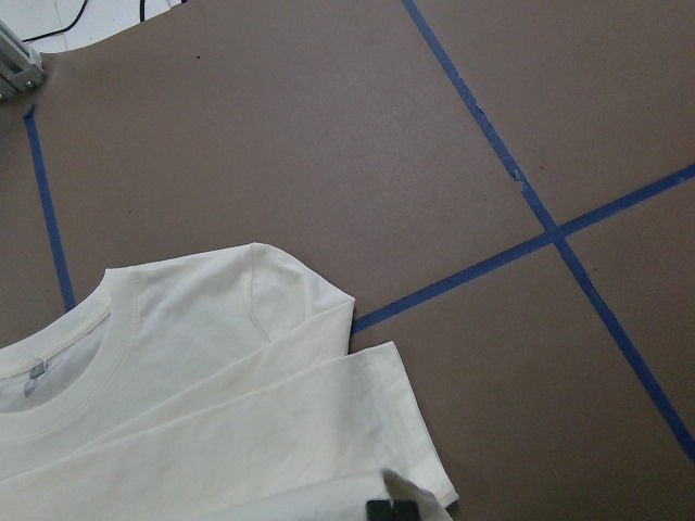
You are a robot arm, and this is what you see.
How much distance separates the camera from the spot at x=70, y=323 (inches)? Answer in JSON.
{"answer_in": 16.9}
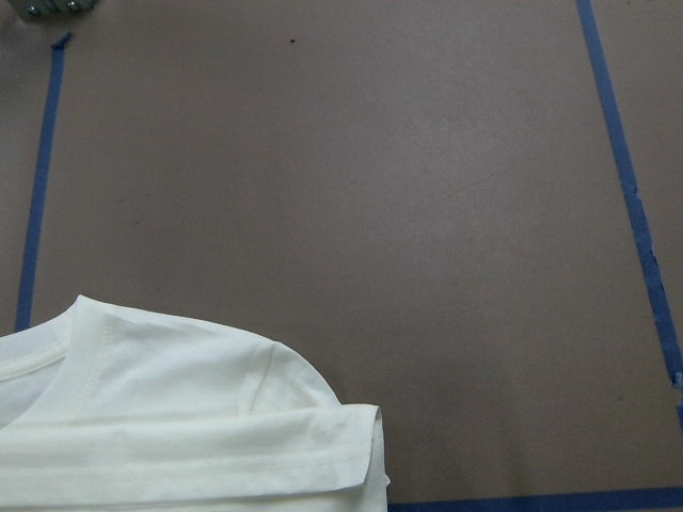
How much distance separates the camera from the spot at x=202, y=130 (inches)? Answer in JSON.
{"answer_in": 14.0}
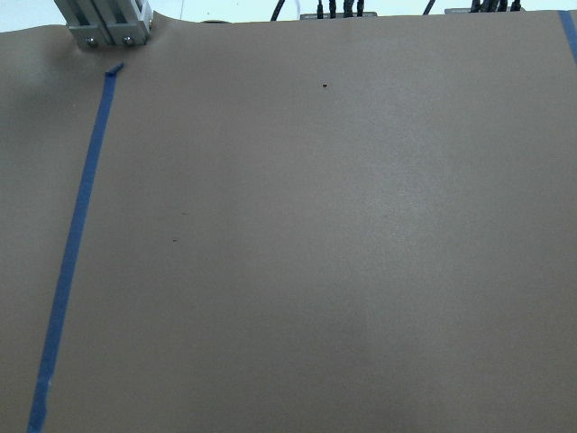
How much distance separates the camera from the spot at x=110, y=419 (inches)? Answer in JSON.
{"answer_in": 9.8}
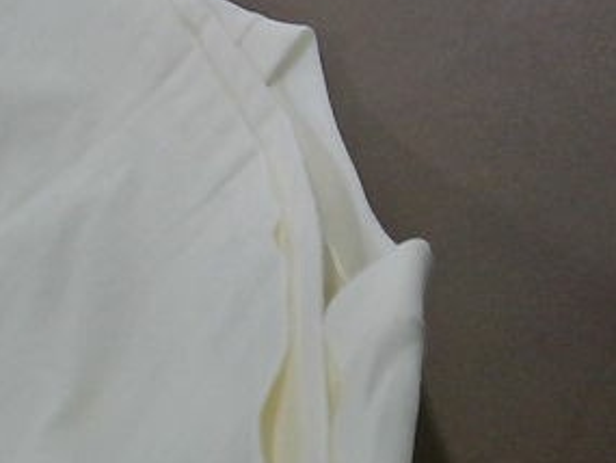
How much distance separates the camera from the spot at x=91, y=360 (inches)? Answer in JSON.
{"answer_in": 13.2}
